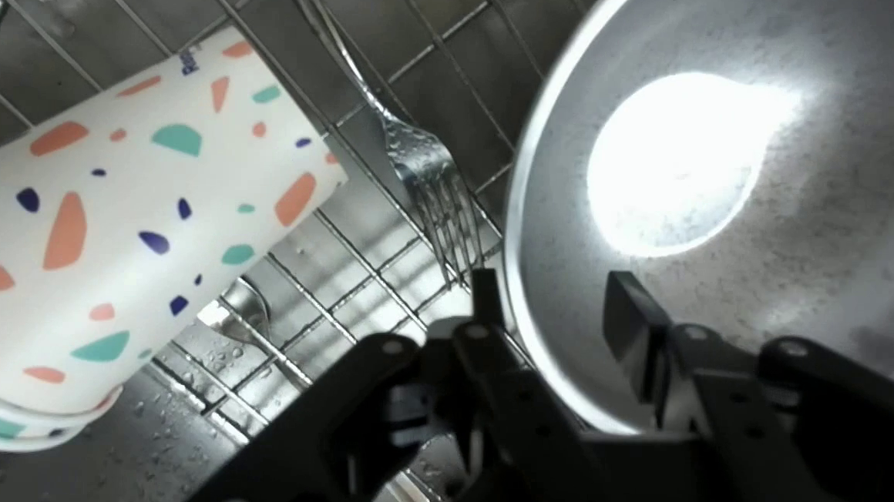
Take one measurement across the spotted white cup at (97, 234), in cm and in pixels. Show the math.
True span ≈ 6.8 cm
Endpoints: (22, 135), (174, 336)
Span in the image = √((174 - 22)² + (336 - 135)²) = 252 px
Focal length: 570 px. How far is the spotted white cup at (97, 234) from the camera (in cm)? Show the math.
Depth = focal length · true span / span in the image = 570 · 6.8 / 252 = 15.4 cm
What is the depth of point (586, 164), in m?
0.230
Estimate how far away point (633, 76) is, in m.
0.218
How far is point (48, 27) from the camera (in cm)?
20.5
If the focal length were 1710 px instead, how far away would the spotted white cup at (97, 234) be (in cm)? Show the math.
Depth = focal length · true span / span in the image = 1710 · 6.8 / 252 = 46.1 cm
